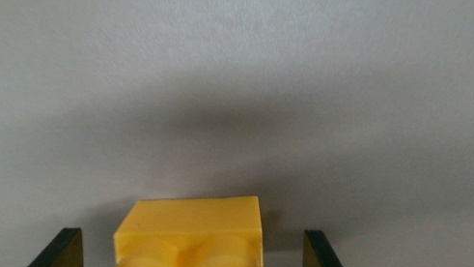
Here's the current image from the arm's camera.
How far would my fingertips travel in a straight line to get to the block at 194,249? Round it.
It's 1 centimetre.
